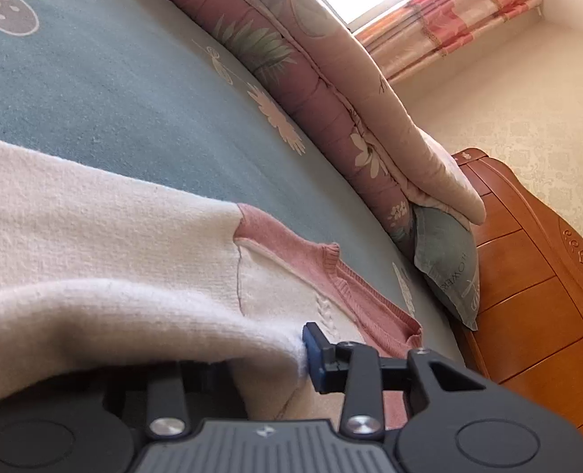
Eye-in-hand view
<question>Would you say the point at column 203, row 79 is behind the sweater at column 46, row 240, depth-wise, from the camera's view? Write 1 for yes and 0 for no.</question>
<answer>1</answer>
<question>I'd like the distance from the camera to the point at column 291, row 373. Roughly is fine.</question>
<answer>That's 11cm.</answer>
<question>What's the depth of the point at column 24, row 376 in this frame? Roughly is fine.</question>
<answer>It's 6cm away.</answer>
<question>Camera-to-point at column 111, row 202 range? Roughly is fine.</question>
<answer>Maybe 13cm.</answer>
